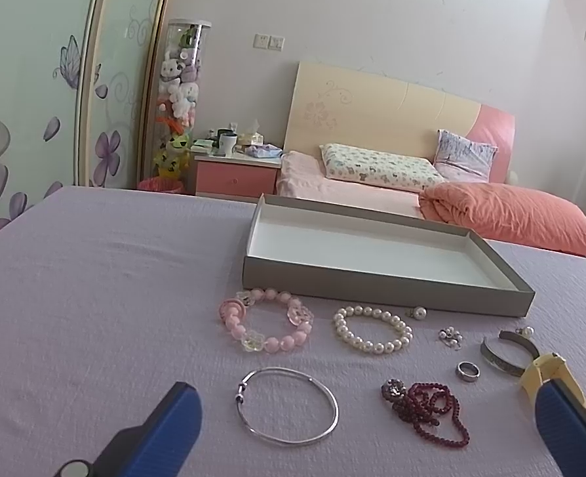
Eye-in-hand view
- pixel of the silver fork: Silver fork not found.
- pixel of the grey tray: (x=373, y=284)
